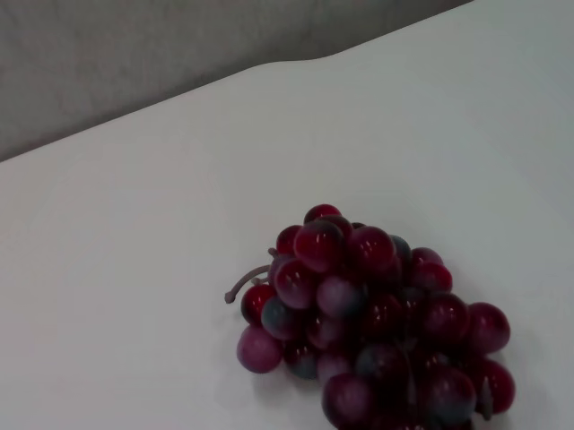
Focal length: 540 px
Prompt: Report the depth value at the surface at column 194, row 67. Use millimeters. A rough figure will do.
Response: 371 millimetres

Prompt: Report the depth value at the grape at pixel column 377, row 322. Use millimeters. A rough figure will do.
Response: 172 millimetres

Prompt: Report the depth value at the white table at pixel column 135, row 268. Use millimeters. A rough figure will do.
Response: 264 millimetres

